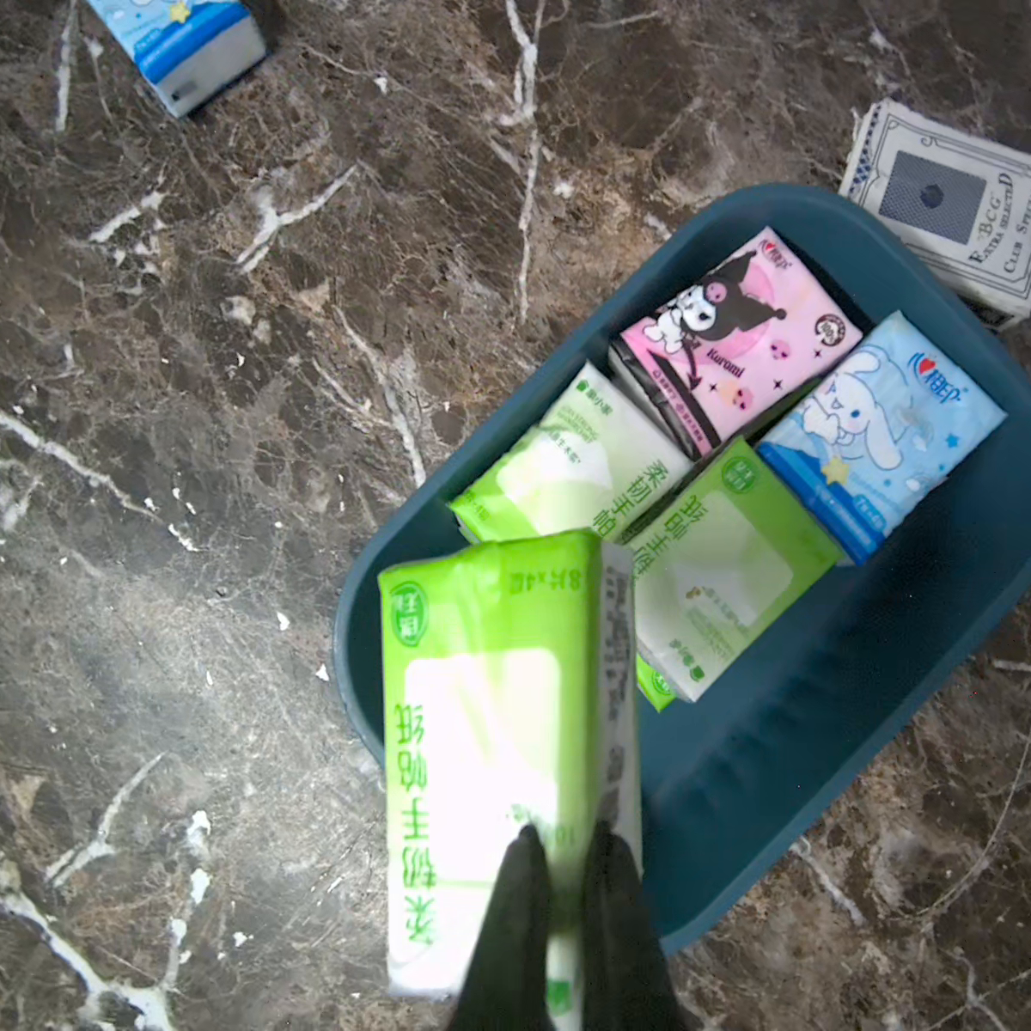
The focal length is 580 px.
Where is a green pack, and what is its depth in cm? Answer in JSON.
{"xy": [507, 620], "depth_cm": 9.9}
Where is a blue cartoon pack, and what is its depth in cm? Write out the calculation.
Pixel: (896, 417)
Opposite edges: (807, 506), (951, 362)
Apparent span = √((951 - 807)² + (506 - 362)²) = 204 px
Actual span ≈ 7.4 cm
Distance from the camera = focal length · actual span / apparent span = 580 · 7.4 / 204 = 21.0 cm
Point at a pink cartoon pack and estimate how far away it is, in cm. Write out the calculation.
Pixel: (753, 331)
Opposite edges: (649, 406), (818, 284)
Apparent span = √((818 - 649)² + (406 - 284)²) = 208 px
Actual span ≈ 7.4 cm
Distance from the camera = focal length · actual span / apparent span = 580 · 7.4 / 208 = 20.6 cm
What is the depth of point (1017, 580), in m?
0.196
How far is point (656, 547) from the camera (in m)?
0.201
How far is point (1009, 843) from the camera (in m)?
0.255
